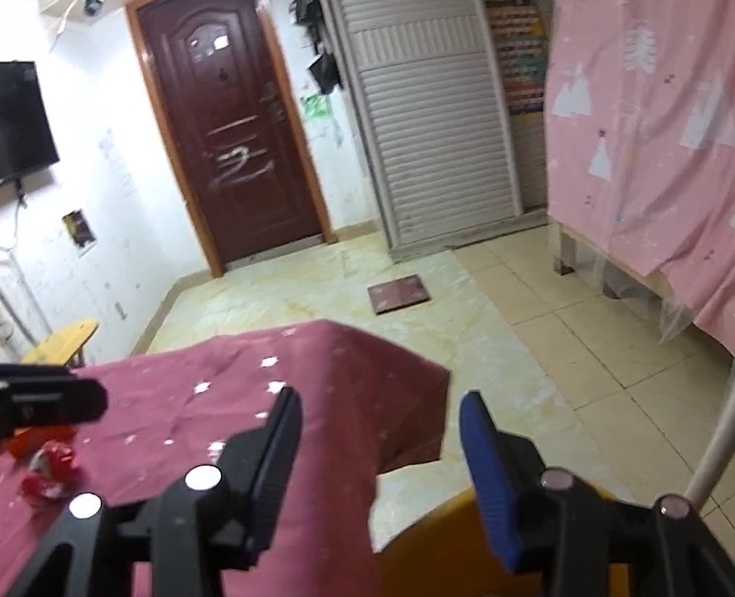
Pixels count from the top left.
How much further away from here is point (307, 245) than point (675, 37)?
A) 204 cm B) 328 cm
A) 204 cm

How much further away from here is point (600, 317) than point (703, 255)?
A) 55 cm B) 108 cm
A) 55 cm

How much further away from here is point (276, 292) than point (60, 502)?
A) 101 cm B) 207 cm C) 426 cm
B) 207 cm

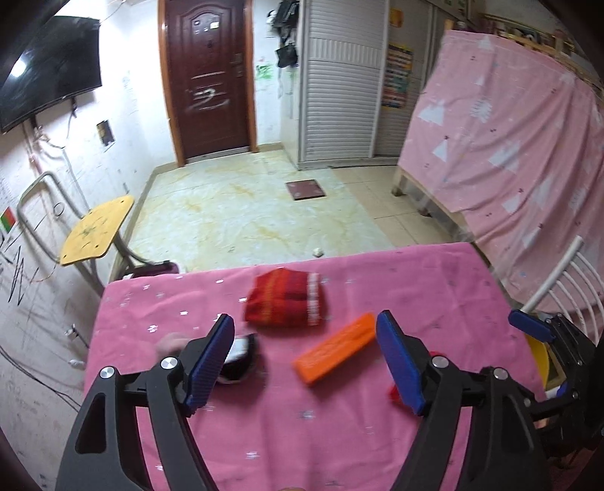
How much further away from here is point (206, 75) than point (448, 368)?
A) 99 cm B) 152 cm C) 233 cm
B) 152 cm

